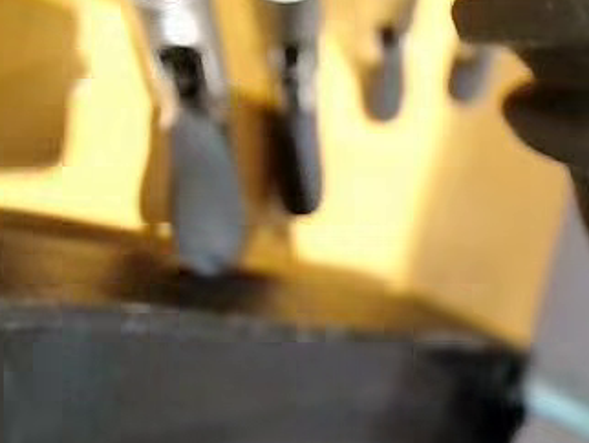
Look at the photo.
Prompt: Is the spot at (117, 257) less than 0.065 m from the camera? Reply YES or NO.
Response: NO

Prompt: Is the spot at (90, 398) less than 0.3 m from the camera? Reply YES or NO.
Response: YES

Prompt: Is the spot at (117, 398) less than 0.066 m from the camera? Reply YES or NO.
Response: NO

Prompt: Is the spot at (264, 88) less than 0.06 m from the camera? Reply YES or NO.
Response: NO

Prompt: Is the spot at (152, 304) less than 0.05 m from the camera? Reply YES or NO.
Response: NO

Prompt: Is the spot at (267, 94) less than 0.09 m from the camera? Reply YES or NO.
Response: NO

